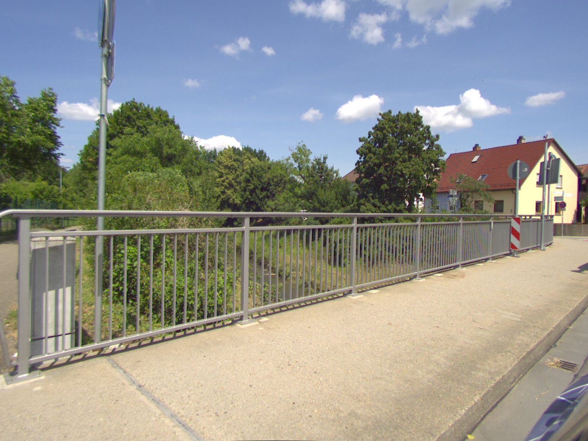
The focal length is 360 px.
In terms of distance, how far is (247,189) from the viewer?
70.7 metres

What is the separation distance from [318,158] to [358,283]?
26040 millimetres

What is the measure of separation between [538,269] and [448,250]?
8.13 feet

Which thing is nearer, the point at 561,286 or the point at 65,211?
the point at 65,211

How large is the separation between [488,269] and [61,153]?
723 inches

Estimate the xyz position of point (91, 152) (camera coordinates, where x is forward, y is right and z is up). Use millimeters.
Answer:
(54687, -31303, 10144)

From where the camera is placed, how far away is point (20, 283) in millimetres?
6967

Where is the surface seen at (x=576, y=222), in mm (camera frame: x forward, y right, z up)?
(39906, 29607, -141)

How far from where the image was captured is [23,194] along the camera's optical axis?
27972 millimetres

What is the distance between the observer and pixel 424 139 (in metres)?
33.9

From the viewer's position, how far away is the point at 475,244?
9.83 metres

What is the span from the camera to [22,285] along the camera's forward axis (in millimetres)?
6751

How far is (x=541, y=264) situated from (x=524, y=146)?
36.1 meters

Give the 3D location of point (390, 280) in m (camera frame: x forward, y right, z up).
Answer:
(28.03, 7.22, -4.36)

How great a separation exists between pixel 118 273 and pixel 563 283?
8.40 meters

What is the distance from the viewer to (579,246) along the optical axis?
607 inches

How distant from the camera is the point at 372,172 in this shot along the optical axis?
1468 inches

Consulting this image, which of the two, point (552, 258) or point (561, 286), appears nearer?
point (561, 286)

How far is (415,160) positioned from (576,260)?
23.4m

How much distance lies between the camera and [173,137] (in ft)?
111

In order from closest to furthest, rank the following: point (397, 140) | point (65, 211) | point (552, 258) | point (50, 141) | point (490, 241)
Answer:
1. point (65, 211)
2. point (490, 241)
3. point (552, 258)
4. point (50, 141)
5. point (397, 140)

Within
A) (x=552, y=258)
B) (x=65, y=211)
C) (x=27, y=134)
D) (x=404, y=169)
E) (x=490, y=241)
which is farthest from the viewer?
(x=404, y=169)

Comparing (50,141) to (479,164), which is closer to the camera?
(50,141)
